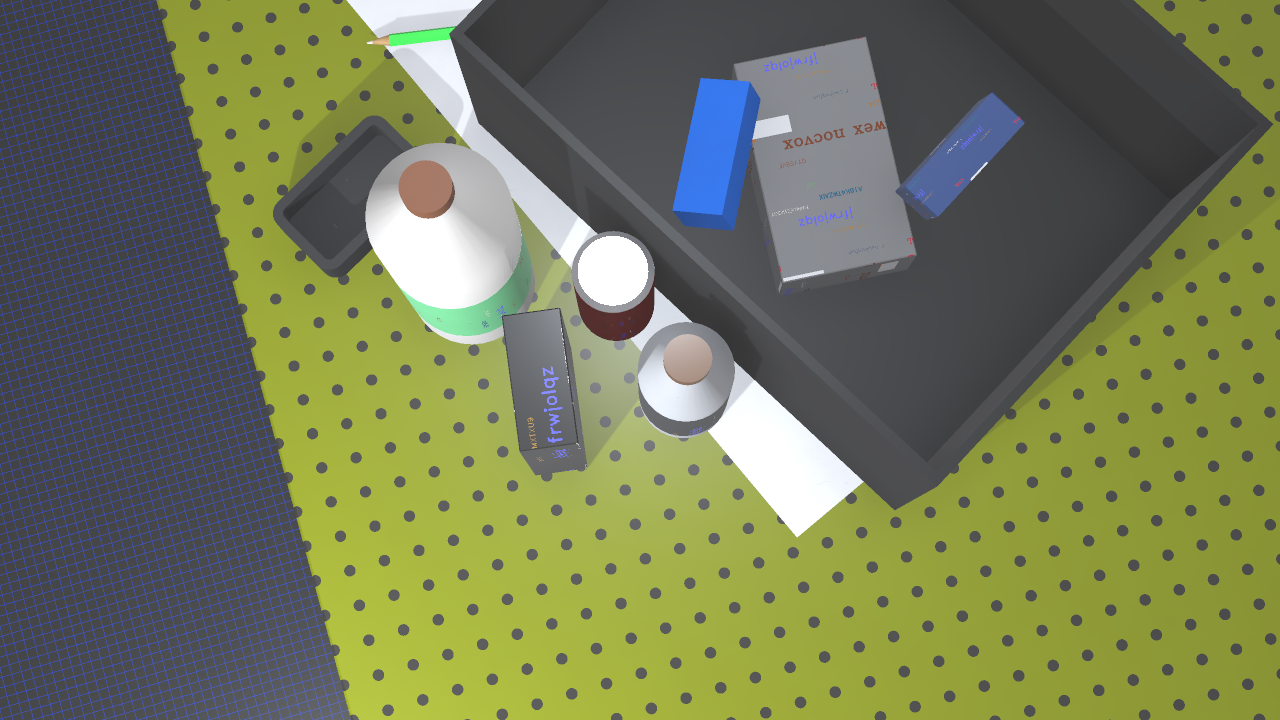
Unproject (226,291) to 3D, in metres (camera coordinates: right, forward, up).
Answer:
(-0.427, 2.177, 0.071)

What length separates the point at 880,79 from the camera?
4.905 ft

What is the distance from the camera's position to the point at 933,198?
1357 mm

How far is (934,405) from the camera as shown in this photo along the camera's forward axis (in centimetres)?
146.3

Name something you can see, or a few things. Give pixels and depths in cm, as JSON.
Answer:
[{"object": "bottle", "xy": [451, 240], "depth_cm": 121.1}]

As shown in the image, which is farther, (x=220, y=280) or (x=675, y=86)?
(x=220, y=280)

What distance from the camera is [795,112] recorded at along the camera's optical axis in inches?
56.43

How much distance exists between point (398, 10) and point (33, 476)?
0.867m

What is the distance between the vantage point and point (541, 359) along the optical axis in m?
1.290

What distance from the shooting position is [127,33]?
87.19 inches

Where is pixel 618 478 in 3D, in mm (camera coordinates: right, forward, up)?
(-15, 1461, -82)

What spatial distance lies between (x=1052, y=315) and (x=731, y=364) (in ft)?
0.878

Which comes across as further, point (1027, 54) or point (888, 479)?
point (1027, 54)

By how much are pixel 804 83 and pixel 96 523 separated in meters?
1.035

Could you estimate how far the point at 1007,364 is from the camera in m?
1.467

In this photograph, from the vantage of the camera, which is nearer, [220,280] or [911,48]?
[911,48]

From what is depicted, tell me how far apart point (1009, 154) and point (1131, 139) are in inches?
3.43

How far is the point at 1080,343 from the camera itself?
147.2 cm
